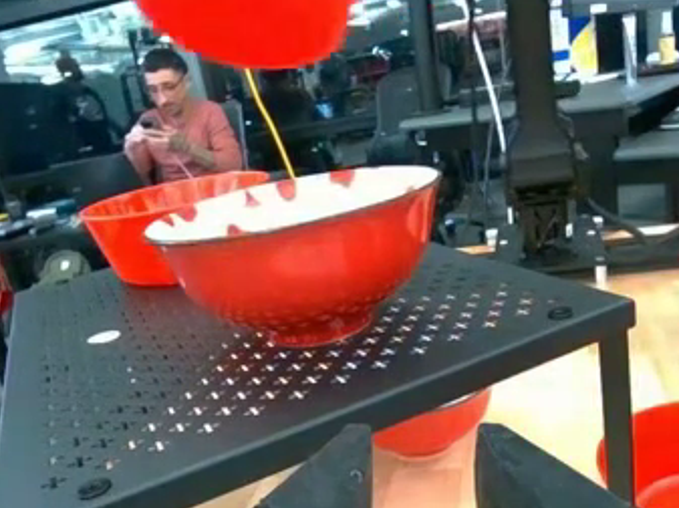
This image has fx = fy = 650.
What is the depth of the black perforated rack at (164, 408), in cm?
24.9
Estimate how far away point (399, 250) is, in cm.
24.3
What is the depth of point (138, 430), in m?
0.22
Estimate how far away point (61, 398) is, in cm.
25.4
